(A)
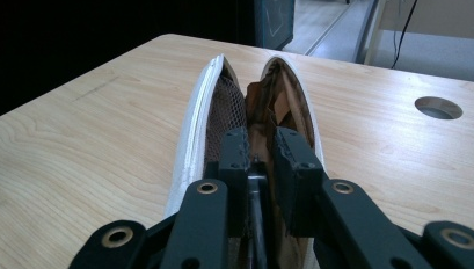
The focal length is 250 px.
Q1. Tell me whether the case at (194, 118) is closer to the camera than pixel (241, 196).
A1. no

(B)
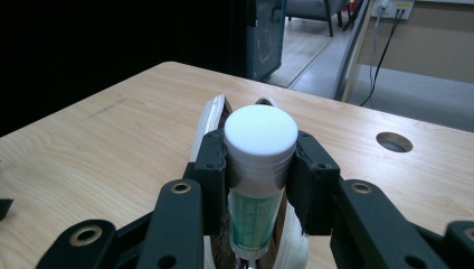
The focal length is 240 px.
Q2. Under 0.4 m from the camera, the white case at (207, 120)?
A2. yes

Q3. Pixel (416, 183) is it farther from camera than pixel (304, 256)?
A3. yes

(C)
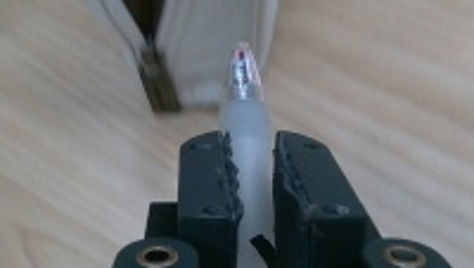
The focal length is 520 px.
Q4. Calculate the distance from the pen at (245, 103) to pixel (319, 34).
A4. I'd say 0.097 m.

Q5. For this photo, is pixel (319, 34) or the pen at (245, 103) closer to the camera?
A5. Pretty sure it's the pen at (245, 103).

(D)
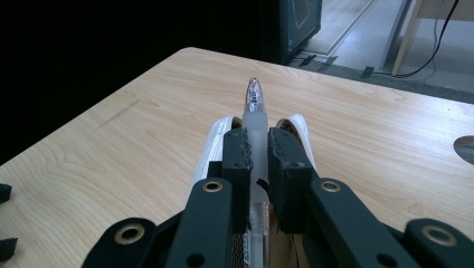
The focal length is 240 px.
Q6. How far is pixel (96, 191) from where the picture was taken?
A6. I'd say 0.308 m.

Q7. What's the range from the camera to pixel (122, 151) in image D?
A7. That's 0.355 m.

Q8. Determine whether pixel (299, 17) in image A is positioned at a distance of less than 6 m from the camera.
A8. yes

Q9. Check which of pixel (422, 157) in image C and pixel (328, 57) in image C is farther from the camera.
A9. Pixel (328, 57) in image C is further away.

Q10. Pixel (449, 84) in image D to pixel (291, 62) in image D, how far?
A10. Approximately 0.884 m.

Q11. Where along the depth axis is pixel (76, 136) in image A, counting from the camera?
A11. 0.332 m.

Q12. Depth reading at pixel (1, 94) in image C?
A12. Approximately 0.200 m.

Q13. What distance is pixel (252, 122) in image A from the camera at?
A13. 0.277 m or so.

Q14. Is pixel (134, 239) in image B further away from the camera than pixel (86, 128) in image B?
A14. no

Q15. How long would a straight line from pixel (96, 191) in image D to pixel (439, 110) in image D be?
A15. About 0.455 m apart.

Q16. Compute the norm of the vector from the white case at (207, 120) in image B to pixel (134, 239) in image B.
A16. Looks like 0.175 m.

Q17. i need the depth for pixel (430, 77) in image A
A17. Somewhere near 0.361 m.

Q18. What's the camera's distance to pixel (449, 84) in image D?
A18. Roughly 1.263 m from the viewpoint.

